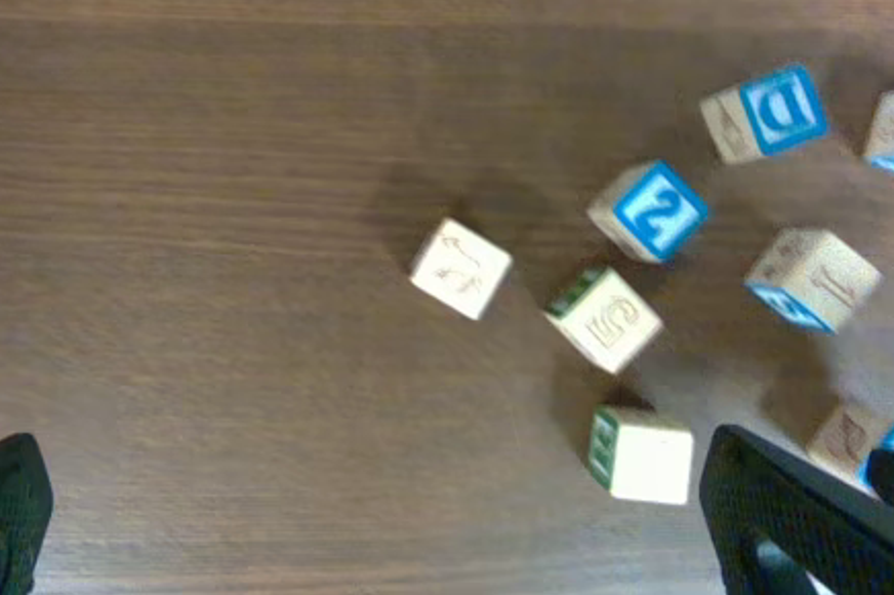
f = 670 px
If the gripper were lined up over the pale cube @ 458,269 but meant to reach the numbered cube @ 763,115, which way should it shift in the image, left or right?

right

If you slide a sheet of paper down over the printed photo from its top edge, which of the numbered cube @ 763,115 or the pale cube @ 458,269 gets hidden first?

the numbered cube

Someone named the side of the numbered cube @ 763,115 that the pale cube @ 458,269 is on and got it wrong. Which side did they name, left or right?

right

